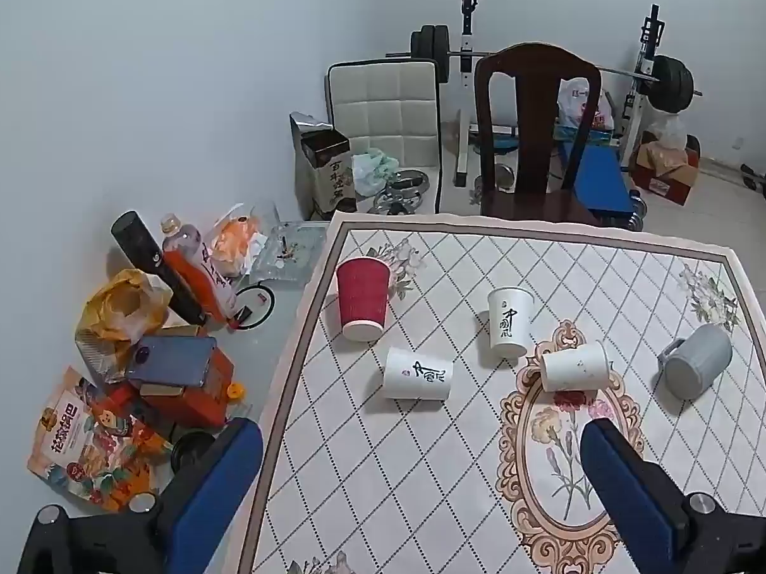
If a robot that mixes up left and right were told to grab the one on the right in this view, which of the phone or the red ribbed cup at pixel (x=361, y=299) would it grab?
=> The phone
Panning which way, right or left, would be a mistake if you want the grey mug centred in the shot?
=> Left
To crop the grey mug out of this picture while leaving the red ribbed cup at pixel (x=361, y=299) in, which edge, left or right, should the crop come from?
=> Right
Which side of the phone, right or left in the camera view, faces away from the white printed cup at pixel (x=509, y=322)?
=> Left
